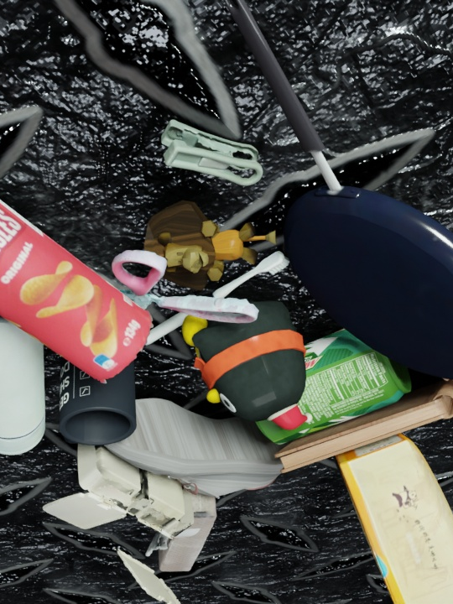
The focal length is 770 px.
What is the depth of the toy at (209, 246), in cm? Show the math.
Edge pixels: (148, 222), (256, 262)
True size ≈ 8.9 cm
Size in the image = √((256 - 148)² + (262 - 222)²) = 115 px
Distance = focal length × true size / size in the image = 770 × 8.9 / 115 = 59.6 cm
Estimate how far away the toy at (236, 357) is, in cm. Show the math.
Edge pixels: (256, 302), (256, 422)
True size ≈ 10.7 cm
Size in the image = 422 - 302 = 120 px
Distance = focal length × true size / size in the image = 770 × 10.7 / 120 = 68.7 cm
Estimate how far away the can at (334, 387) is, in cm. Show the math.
Edge pixels: (256, 425), (407, 370)
True size ≈ 15.7 cm
Size in the image = √((407 - 256)² + (425 - 370)²) = 161 px
Distance = focal length × true size / size in the image = 770 × 15.7 / 161 = 75.1 cm
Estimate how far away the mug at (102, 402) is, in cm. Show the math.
Edge pixels: (70, 363), (70, 442)
True size ≈ 7.6 cm
Size in the image = 442 - 363 = 79 px
Distance = focal length × true size / size in the image = 770 × 7.6 / 79 = 74.1 cm
